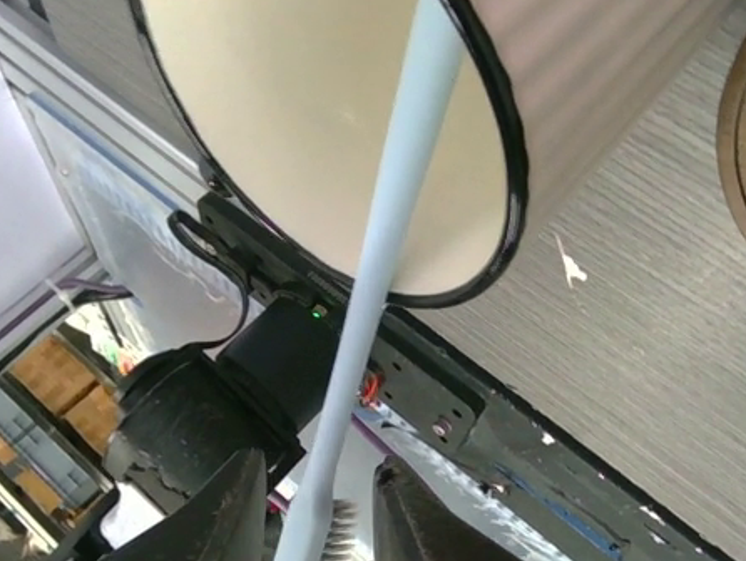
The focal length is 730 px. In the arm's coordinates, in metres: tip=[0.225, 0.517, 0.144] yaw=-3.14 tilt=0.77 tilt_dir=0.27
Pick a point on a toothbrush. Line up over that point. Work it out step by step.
Toothbrush: pixel (315, 540)
Where the gripper would land: (639, 135)
Error right in the picture ≈ 0.008 m, after correcting for the viewing angle (in raw pixels, the point is left of the landing spot)
Error up in the picture ≈ -0.015 m
Picture right, in the arm's axes = (cos(yaw), sin(yaw)) = (cos(-3.14), sin(-3.14)) = (-1.000, -0.002)
Picture up, in the arm's axes = (-sin(yaw), cos(yaw)) = (0.002, -1.000)
Move = error right × picture right + error up × picture up = 0.008 × (-1.000, -0.002) + (-0.015) × (0.002, -1.000) = (-0.008, 0.015) m
Goal = tip + move = (0.225, 0.517) + (-0.008, 0.015) = (0.217, 0.532) m
Length of the move = √((-0.008)² + 0.015²) = 0.017 m
Lined up before the move (within 0.02 m)? 0.017 < 0.02, so yes
